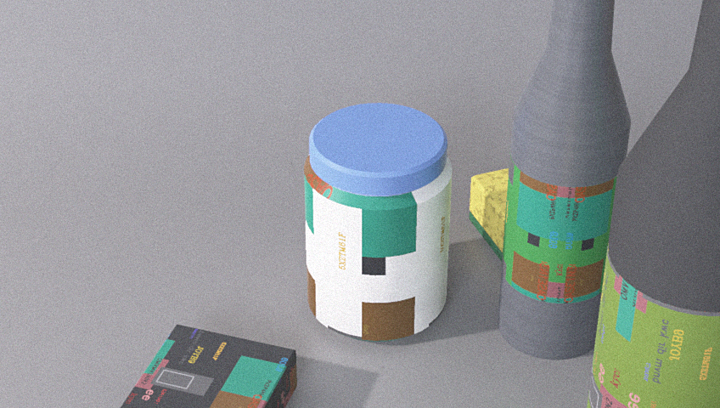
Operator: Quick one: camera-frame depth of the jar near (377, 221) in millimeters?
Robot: 709 mm
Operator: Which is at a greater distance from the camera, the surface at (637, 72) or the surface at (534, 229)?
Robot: The surface at (637, 72)
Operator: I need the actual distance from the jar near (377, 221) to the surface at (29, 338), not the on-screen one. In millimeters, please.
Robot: 214 mm
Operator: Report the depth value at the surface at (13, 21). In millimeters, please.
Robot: 1084 mm
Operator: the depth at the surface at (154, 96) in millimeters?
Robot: 987 mm
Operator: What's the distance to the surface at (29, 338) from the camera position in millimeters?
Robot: 766 mm
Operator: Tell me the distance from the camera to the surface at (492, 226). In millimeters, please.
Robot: 825 mm
